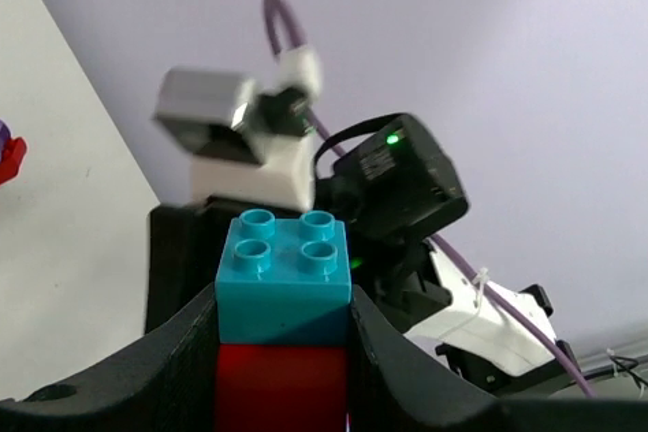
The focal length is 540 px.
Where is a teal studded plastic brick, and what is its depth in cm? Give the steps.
Location: (285, 289)
Endpoints: (218, 276), (349, 279)
Size in the image = sqrt((349 - 218)^2 + (279 - 276)^2) = 131 px
Physical size: about 3.0 cm
Depth = focal length * physical size / size in the image = 540 * 3.0 / 131 = 12.4 cm
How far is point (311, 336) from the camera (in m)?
0.126
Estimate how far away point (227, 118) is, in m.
0.204
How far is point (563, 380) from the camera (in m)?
0.481
